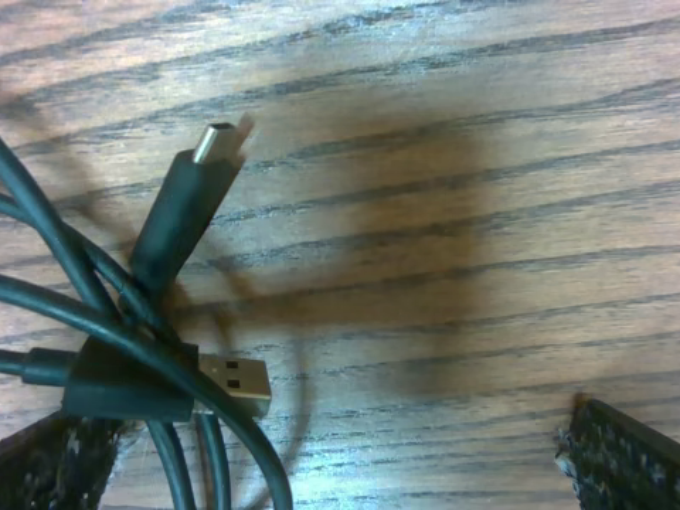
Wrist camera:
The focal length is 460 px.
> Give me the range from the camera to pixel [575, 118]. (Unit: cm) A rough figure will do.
Somewhere near 8 cm.
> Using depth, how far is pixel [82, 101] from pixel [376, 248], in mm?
roughly 61 mm
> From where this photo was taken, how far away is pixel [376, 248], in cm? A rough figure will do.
9 cm.
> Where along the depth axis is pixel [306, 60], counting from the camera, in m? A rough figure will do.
Maybe 0.08 m.
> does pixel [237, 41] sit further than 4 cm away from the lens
yes
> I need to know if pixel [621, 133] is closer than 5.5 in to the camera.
yes
